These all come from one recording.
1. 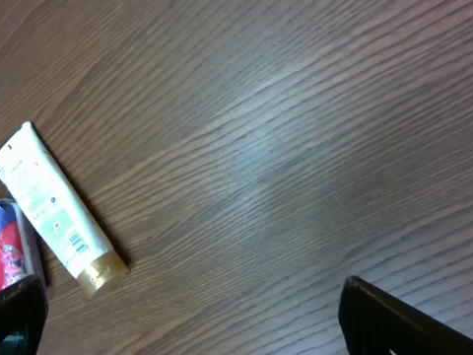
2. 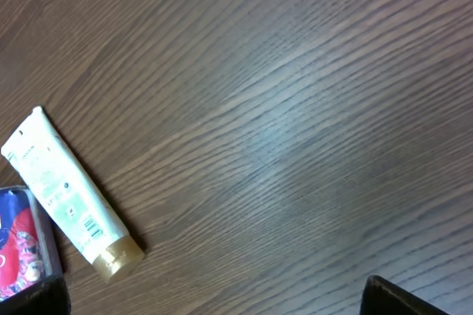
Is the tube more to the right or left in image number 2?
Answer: Left
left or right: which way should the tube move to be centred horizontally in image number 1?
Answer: Right
